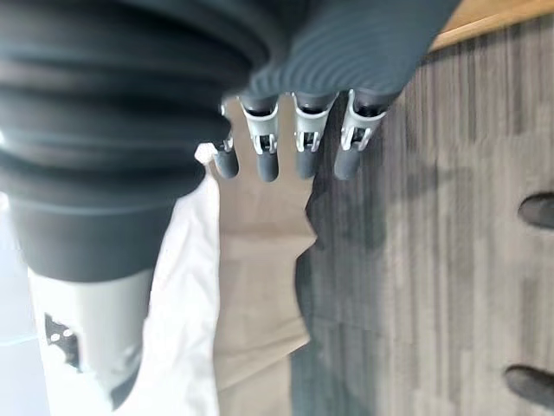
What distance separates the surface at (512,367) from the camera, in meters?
0.521 m
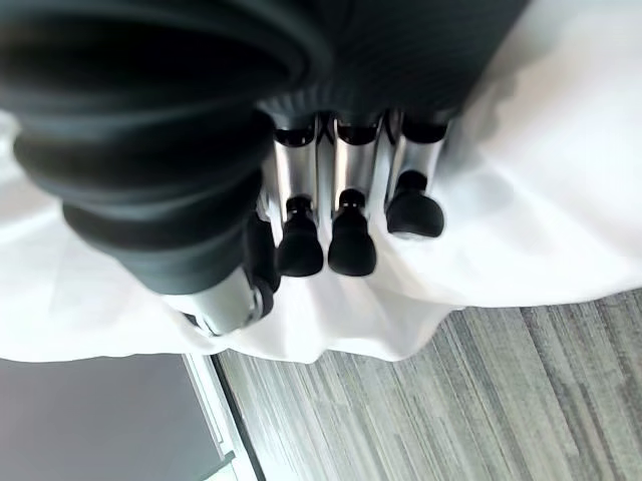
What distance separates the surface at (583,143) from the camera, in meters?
0.097 m
